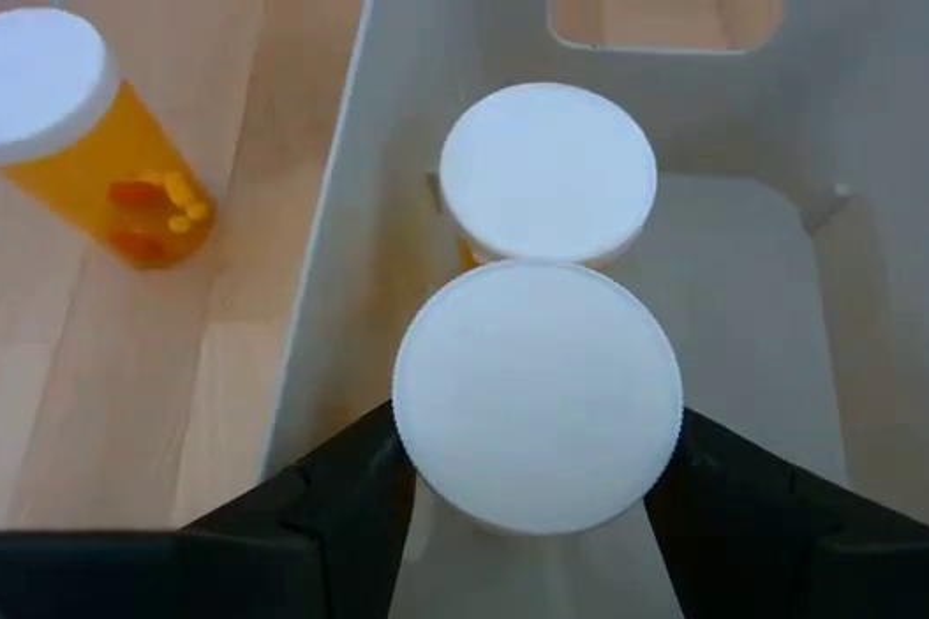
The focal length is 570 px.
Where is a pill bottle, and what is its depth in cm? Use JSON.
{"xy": [27, 104], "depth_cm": 13.4}
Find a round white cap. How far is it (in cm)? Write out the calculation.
Position in the image: (549, 161)
Edge pixels: (441, 166), (656, 178)
Apparent span = sqrt((656 - 441)^2 + (178 - 166)^2) = 215 px
Physical span: about 4.0 cm
Distance from the camera = focal length * physical span / apparent span = 570 * 4.0 / 215 = 10.6 cm
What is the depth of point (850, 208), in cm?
15.6
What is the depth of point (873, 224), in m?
0.15
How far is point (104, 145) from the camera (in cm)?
14.4
